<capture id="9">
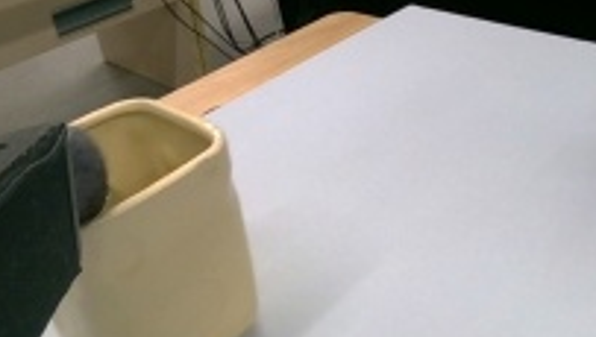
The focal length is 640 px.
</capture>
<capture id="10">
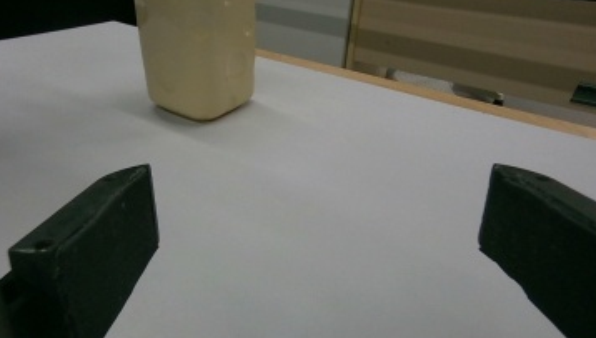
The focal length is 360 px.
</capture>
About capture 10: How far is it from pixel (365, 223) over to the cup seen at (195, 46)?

The distance of pixel (365, 223) from the cup seen at (195, 46) is about 18.5 cm.

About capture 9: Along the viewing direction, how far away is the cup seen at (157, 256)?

The camera is separated from the cup seen at (157, 256) by 25.8 cm.

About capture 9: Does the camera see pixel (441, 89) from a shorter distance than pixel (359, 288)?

no

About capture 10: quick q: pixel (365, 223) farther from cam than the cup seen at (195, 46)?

no

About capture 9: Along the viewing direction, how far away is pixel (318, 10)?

The range from the camera to pixel (318, 10) is 153.9 cm.

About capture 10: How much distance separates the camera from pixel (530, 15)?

Measured from the camera, pixel (530, 15) is 115.4 cm away.

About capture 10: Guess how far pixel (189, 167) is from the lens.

Pixel (189, 167) sits 26.1 cm from the camera.

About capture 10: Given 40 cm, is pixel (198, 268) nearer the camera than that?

yes

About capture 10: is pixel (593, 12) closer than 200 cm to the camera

yes

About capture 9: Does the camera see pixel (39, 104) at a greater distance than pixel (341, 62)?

yes

